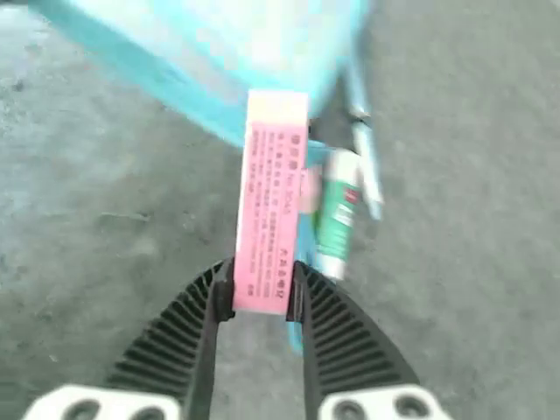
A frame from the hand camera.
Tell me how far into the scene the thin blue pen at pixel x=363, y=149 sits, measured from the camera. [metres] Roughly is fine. Roughly 0.27 metres
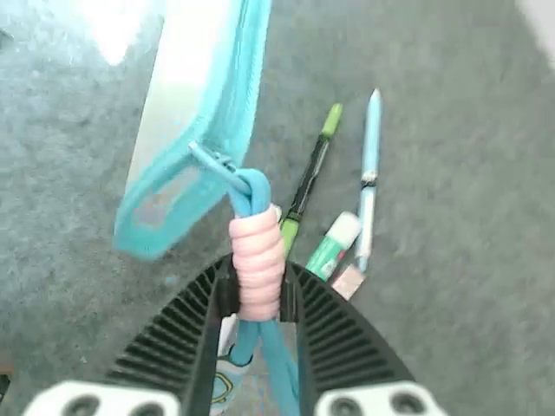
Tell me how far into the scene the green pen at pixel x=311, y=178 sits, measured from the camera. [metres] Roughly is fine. Roughly 0.30 metres
